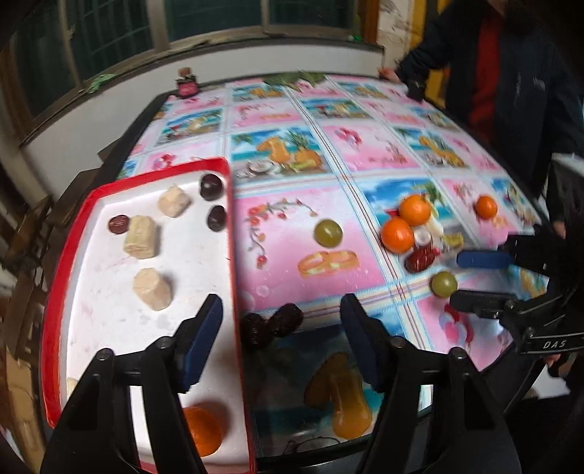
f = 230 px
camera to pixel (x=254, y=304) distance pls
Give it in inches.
It's 6.8 inches away.
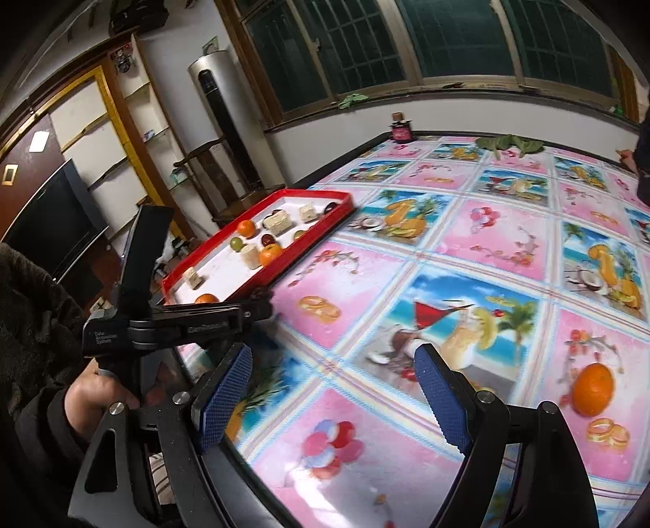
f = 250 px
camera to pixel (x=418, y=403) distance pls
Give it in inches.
It's 5.9 inches away.
